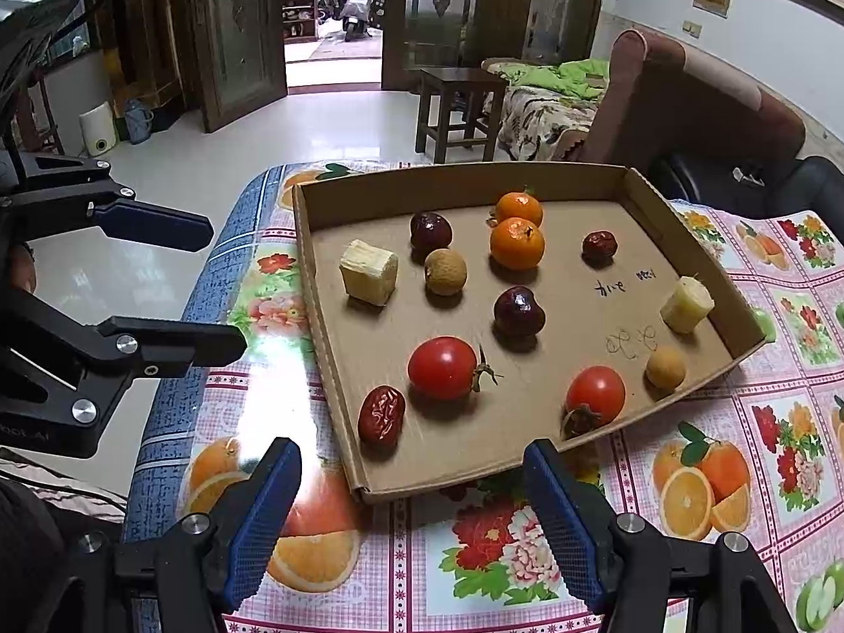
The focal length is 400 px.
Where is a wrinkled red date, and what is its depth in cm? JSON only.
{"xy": [379, 424], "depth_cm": 17.8}
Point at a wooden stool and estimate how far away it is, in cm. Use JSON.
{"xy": [437, 80], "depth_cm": 155.9}
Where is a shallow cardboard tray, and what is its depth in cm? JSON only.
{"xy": [469, 439], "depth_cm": 19.3}
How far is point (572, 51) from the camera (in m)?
2.415
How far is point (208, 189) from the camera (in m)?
1.723
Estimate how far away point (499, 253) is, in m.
0.249
